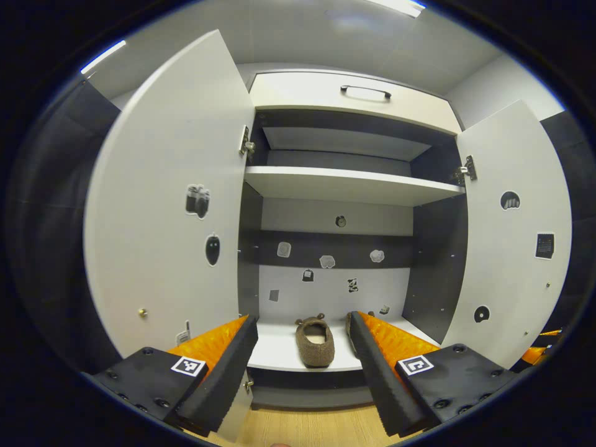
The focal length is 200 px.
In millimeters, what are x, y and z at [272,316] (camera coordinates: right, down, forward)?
(-88, 364, 611)

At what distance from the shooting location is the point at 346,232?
64.3cm

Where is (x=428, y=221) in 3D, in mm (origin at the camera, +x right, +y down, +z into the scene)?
(403, -7, 523)

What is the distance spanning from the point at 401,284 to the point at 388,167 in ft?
1.610

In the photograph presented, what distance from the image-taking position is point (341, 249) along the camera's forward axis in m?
0.638

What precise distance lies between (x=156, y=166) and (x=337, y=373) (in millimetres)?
577

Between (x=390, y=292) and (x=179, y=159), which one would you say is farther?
(x=390, y=292)

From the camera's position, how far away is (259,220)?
0.620 m

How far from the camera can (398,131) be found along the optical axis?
42.5cm

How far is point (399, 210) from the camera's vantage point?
65.1 centimetres

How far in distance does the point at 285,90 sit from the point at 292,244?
0.509m

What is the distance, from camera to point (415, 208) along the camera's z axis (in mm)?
613

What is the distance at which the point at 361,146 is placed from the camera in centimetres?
55.8

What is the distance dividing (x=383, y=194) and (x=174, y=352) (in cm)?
54.6

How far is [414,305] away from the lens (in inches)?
20.86

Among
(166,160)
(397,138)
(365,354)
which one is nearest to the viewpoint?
(365,354)

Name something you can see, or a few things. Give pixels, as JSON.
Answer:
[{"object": "ceiling light", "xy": [400, 6]}]

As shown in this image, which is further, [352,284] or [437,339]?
[352,284]
